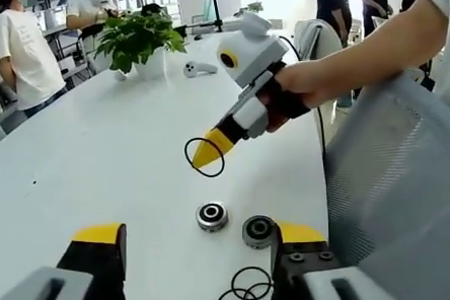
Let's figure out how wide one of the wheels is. Around 41 mm, I'd say.
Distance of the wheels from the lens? The wheels sit about 256 mm away.
